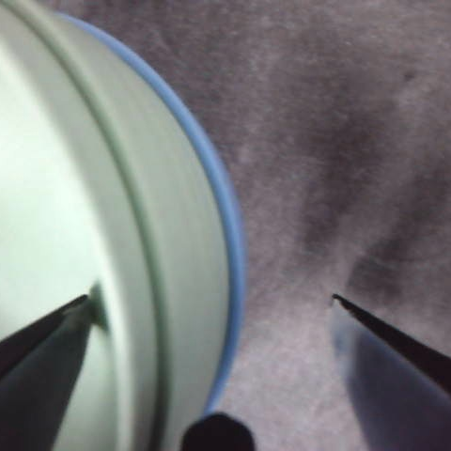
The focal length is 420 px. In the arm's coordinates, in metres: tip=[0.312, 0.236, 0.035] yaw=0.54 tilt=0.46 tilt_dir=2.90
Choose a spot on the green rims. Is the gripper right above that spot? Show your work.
Green rims: pixel (139, 236)
Where the gripper would land: (231, 291)
Error right in the picture ≈ 0.008 m, ignoring height (the point only appears left of the landing spot because of the viewpoint)
Error up in the picture ≈ 0.027 m
Picture right, in the arm's axes = (cos(yaw), sin(yaw)) = (cos(0.54), sin(0.54)) = (0.858, 0.514)
Picture up, in the arm's axes = (-sin(yaw), cos(yaw)) = (-0.514, 0.858)
Move = error right × picture right + error up × picture up = 0.008 × (0.858, 0.514) + 0.027 × (-0.514, 0.858) = (-0.007, 0.027) m
Goal = tip + move = (0.312, 0.236) + (-0.007, 0.027) = (0.305, 0.263) m
Length of the move = √((-0.007)² + 0.027²) = 0.028 m
Lined up (within 0.02 m)? 0.028 ≥ 0.02, so no
